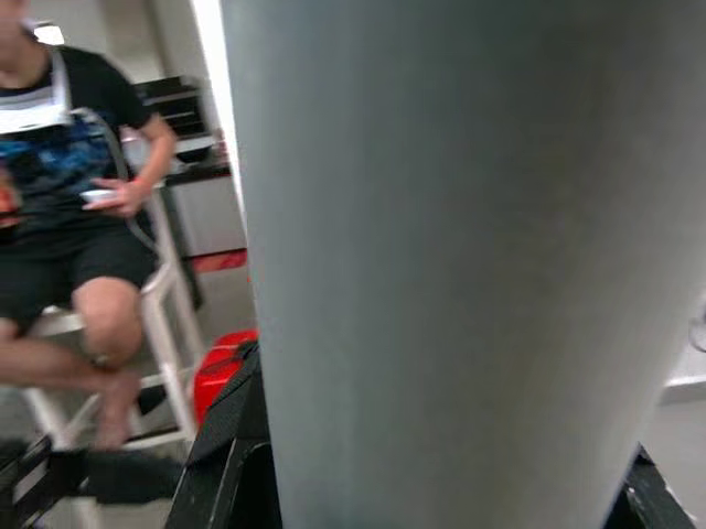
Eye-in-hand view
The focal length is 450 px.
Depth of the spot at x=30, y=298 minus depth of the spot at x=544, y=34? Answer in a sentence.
It's 89.7 centimeters deeper.
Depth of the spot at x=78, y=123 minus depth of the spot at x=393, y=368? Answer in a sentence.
It's 96.7 centimeters deeper.
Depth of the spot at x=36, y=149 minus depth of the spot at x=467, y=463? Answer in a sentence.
It's 94.6 centimeters deeper.
